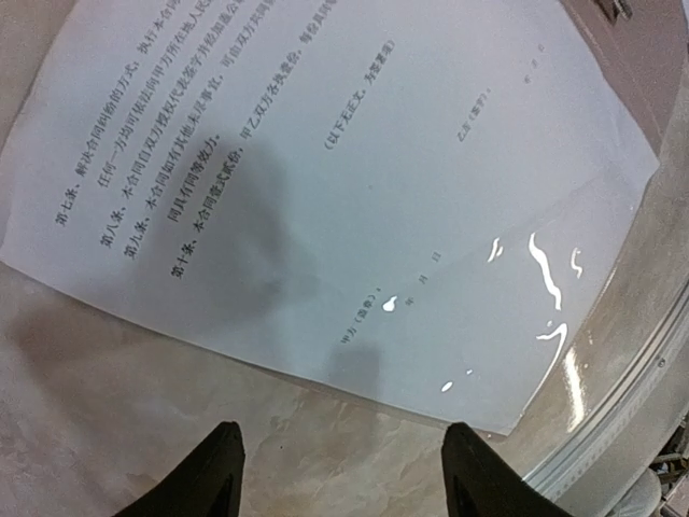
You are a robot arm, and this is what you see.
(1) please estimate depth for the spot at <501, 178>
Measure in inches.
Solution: about 5.9 inches
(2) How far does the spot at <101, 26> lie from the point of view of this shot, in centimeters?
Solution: about 8.6 centimeters
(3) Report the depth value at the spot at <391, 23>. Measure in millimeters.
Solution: about 116 millimeters
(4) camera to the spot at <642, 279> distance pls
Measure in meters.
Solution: about 0.227 meters
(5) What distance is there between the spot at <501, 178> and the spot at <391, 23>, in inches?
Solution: about 3.2 inches
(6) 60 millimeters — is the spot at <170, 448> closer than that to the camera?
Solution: no
